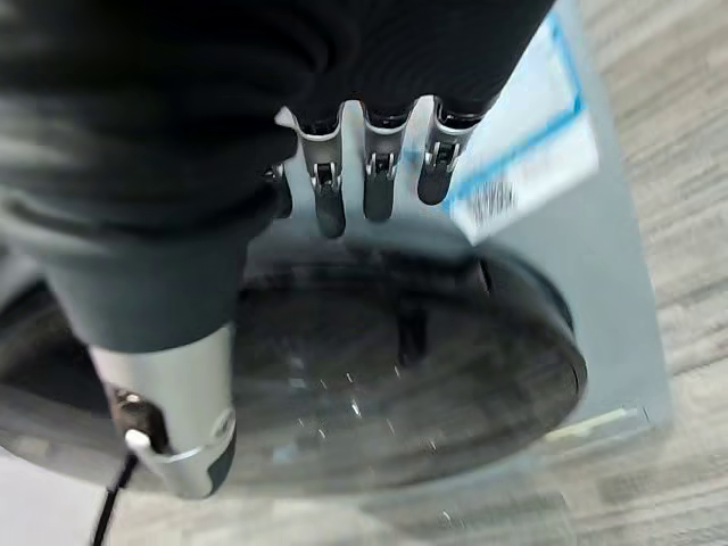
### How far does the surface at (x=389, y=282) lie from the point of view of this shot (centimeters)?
It's roughly 15.4 centimeters from the lens.

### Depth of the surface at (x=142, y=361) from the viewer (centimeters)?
I'd say 5.8 centimeters.

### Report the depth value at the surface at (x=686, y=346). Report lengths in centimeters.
It's roughly 44.2 centimeters from the lens.

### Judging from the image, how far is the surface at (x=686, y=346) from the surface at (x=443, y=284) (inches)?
Just about 18.9 inches.

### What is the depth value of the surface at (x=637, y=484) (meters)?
Its depth is about 0.440 meters.

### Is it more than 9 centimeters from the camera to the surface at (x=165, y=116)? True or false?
False

